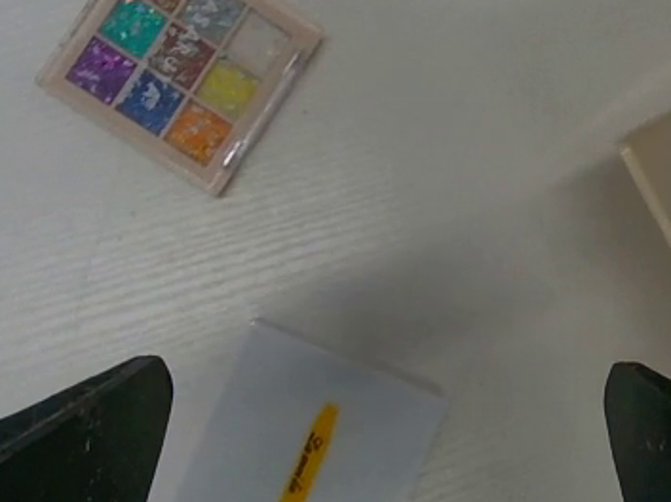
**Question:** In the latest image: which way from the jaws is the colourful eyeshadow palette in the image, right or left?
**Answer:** Left

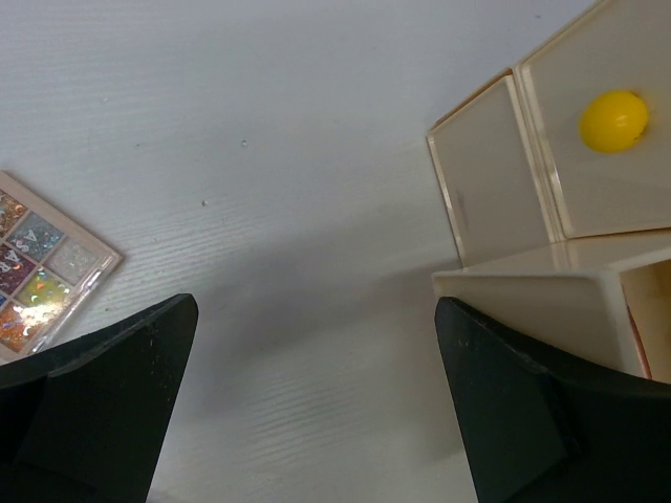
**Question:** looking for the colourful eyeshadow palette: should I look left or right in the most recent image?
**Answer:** Left

